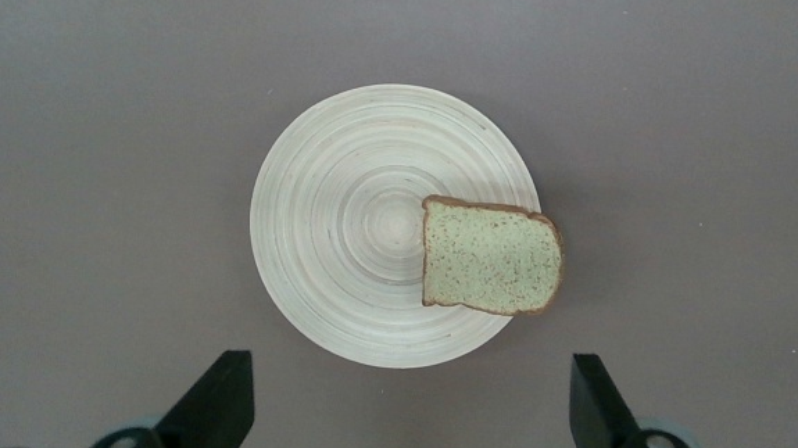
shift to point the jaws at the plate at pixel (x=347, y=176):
left: 10 cm / up: 1 cm
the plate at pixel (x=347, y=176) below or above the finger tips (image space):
above
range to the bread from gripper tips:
37 cm
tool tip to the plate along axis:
40 cm
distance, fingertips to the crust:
39 cm
